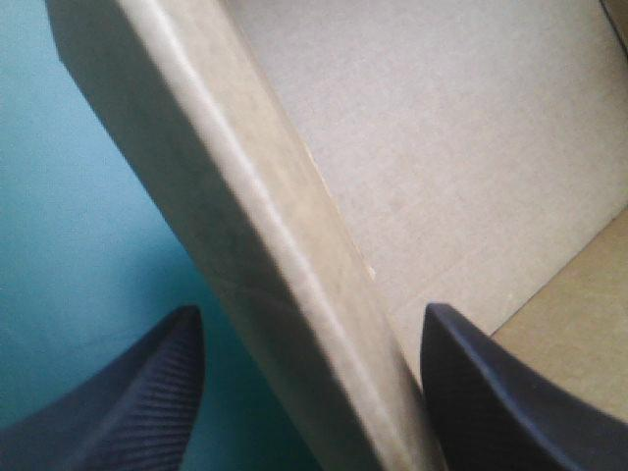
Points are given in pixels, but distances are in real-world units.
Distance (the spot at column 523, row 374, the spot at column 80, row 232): 27.3 centimeters.
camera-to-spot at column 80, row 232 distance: 29.3 centimeters.
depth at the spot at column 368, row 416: 8.6 centimeters.
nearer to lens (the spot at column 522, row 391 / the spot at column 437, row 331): The spot at column 522, row 391.
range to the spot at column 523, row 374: 8.4 centimeters.
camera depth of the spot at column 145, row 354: 9.1 centimeters.
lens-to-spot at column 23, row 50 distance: 31.3 centimeters.
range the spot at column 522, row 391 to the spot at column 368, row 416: 2.6 centimeters.
